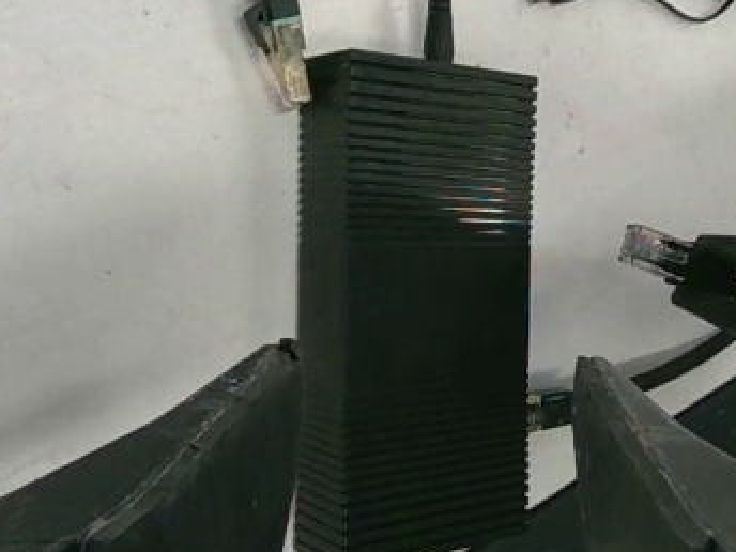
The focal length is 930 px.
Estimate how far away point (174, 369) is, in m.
0.242
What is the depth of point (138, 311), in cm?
23.6
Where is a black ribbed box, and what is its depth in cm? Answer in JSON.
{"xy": [416, 129], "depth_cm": 25.3}
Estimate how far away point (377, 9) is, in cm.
27.4
